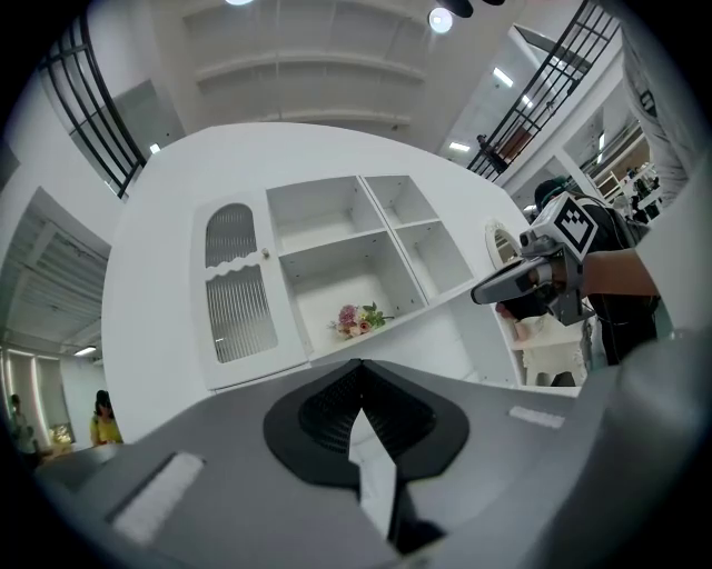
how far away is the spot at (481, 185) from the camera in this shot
1397 mm
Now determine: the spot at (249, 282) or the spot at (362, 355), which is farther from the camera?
the spot at (362, 355)
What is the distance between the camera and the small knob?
458 mm
